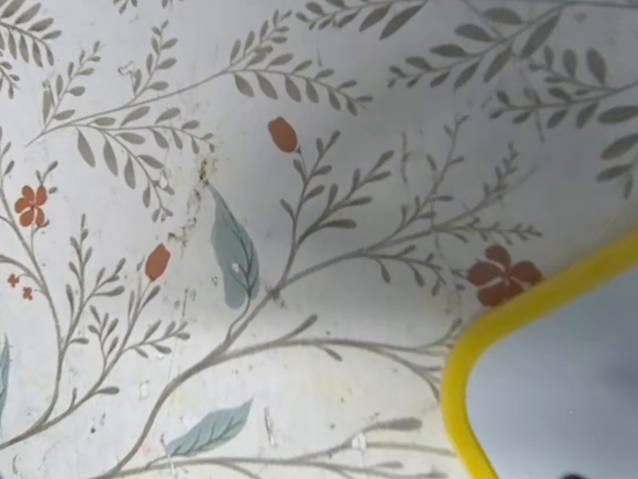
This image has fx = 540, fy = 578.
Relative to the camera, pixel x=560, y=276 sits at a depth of 13 centimetres.
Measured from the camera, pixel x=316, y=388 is 15 centimetres away.
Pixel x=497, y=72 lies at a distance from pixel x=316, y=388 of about 9 centimetres.
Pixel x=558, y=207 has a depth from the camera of 13 centimetres.
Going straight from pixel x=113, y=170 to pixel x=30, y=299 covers 5 centimetres.
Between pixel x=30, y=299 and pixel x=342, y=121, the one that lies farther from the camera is pixel x=30, y=299.
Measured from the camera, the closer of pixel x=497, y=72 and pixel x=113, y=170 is pixel x=497, y=72.
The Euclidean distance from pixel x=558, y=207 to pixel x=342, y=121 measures 5 centimetres.
